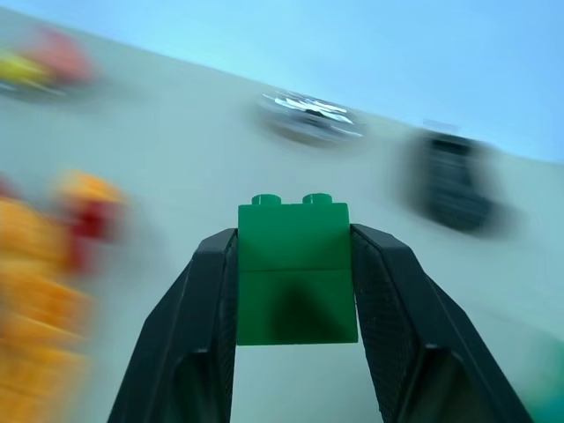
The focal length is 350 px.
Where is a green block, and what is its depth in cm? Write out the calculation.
Pixel: (286, 307)
Edge pixels: (295, 272), (297, 343)
Size in pixels = √((297 − 295)² + (343 − 272)²) = 71 px
True size ≈ 1.9 cm
Depth = focal length × true size ÷ size in pixels = 350 × 1.9 ÷ 71 = 9.4 cm
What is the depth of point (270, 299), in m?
0.094
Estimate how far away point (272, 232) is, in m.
0.098
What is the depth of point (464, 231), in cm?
37.2
